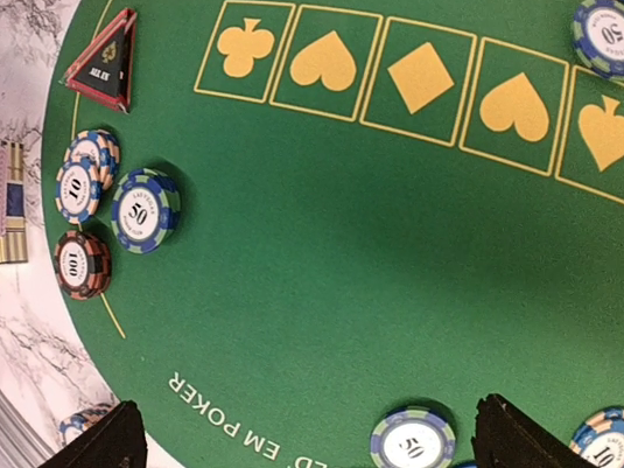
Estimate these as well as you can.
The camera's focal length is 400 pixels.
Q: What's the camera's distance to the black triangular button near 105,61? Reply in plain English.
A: Roughly 208 mm from the viewpoint.
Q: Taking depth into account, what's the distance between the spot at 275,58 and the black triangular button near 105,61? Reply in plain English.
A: Somewhere around 113 mm.
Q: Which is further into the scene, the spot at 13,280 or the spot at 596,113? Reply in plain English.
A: the spot at 13,280
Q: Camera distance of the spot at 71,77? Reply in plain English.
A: 215 mm, roughly.
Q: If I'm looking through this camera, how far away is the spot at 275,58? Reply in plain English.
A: That's 184 mm.
